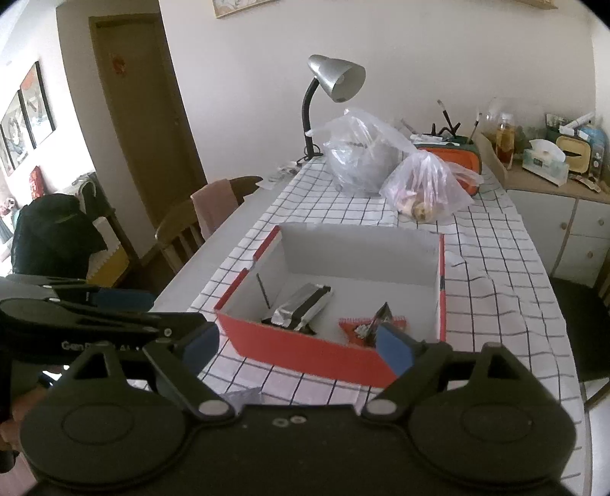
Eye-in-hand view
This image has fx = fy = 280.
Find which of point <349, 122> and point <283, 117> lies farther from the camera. point <283, 117>
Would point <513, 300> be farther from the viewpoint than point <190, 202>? Nope
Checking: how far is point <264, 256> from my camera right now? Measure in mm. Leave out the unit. 450
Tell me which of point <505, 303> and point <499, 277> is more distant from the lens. point <499, 277>
